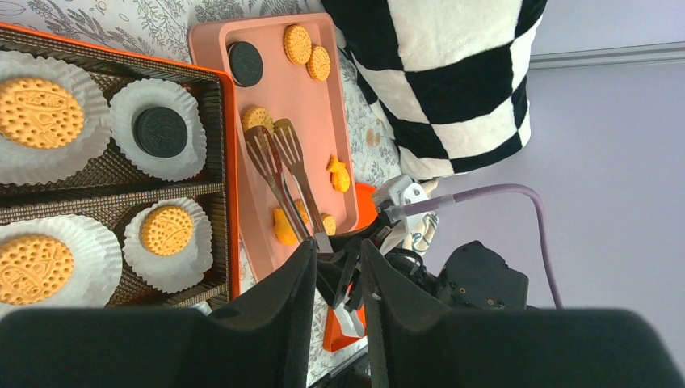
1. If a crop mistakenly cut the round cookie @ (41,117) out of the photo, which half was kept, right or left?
Right
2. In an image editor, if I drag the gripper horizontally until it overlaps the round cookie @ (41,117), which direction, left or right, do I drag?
Left
